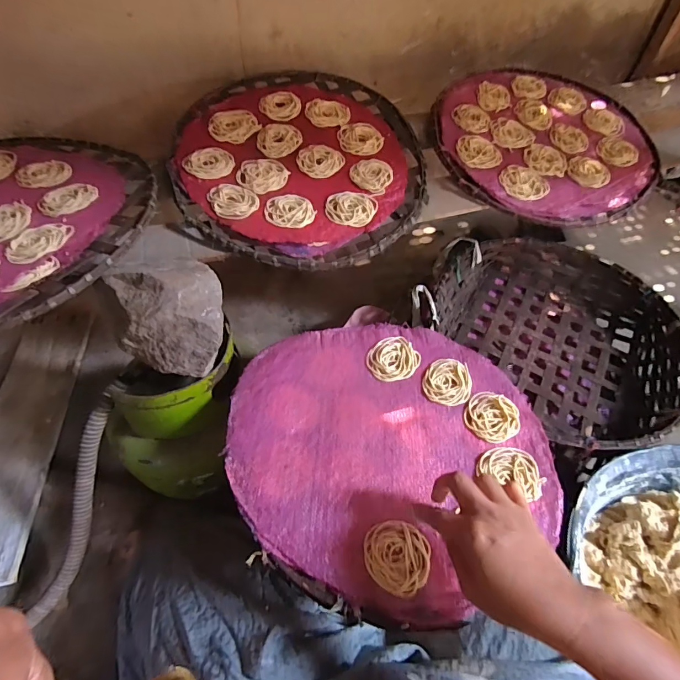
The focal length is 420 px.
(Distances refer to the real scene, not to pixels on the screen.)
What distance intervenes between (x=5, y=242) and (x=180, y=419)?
29.2cm

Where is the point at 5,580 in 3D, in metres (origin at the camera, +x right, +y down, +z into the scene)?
(-0.483, 0.347, 0.602)

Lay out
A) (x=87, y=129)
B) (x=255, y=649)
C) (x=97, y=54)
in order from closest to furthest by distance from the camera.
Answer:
(x=255, y=649), (x=97, y=54), (x=87, y=129)

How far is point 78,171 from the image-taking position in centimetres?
59.8

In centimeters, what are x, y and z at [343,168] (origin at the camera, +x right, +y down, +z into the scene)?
(0.5, -26.9, 65.3)

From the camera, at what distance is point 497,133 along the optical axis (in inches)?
28.24

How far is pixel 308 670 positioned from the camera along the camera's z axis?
1.348ft

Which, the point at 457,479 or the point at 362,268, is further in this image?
the point at 362,268

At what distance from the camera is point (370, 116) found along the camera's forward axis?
0.715 m

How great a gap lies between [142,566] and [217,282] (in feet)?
1.214

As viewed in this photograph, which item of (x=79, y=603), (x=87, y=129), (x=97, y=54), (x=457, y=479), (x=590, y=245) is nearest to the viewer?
(x=457, y=479)

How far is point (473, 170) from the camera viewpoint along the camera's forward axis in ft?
2.227

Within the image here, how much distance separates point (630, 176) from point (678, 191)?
778mm

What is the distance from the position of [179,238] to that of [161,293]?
0.171m

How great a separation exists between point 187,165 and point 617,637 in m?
0.709

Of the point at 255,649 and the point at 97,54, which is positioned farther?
the point at 97,54

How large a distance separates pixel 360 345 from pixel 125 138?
737 millimetres

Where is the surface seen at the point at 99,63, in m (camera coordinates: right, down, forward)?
(-0.448, -0.516, 0.777)

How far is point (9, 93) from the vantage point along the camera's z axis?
2.543ft

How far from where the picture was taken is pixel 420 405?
1.698ft

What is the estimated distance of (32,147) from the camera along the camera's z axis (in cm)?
63.4

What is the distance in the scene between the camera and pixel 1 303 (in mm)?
423

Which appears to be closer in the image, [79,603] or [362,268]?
[79,603]
